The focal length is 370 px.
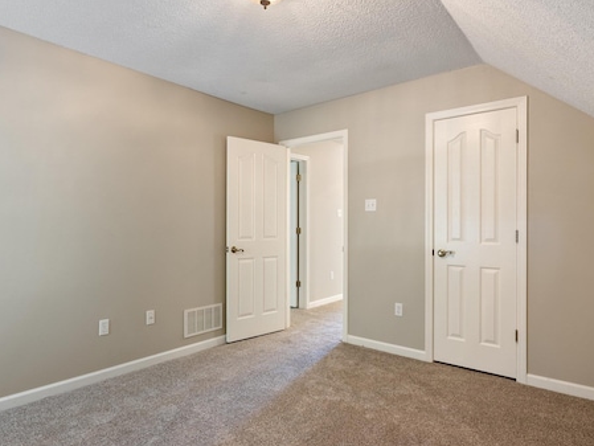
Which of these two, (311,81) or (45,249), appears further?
(311,81)

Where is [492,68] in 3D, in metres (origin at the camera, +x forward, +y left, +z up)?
(2.96, -1.52, 1.21)

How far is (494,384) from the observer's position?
9.34 ft

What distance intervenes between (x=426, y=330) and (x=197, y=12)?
300 centimetres

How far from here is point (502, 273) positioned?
2.98 m

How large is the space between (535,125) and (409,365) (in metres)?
2.12

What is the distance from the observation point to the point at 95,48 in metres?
2.60

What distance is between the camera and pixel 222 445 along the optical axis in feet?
6.62

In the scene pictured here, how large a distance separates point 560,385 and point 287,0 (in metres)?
3.12

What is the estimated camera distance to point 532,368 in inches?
112

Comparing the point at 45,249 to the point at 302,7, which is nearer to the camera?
the point at 302,7

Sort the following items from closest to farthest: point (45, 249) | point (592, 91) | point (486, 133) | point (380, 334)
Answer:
1. point (592, 91)
2. point (45, 249)
3. point (486, 133)
4. point (380, 334)

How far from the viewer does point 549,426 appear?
2.28m

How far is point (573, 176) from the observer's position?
2683 millimetres

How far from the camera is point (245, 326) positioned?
3.85 metres

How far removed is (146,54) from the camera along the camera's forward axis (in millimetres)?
2713

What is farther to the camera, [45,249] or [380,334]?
[380,334]

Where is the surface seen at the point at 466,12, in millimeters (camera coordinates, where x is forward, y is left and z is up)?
(2028, -907, 1136)

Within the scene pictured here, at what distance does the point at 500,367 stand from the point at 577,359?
496mm

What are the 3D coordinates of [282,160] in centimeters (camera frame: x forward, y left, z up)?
(418, 17, 70)

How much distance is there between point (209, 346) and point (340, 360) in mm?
1262

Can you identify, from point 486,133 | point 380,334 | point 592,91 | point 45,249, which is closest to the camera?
point 592,91

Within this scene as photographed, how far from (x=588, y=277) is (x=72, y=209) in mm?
3661
